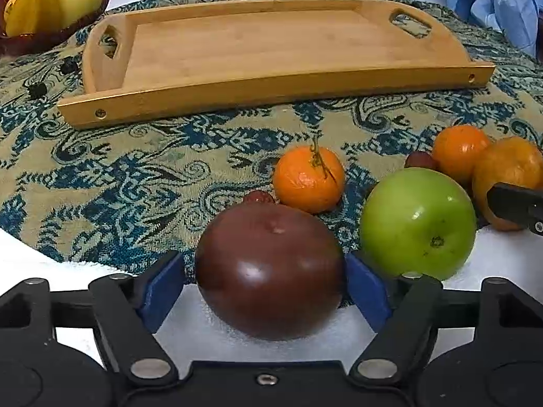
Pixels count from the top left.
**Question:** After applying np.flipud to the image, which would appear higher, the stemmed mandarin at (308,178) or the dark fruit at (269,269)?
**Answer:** the dark fruit

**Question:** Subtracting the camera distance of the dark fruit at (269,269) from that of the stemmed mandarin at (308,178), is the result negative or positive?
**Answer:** positive

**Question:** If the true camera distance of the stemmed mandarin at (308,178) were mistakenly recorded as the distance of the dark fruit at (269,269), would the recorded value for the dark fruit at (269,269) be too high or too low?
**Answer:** too high

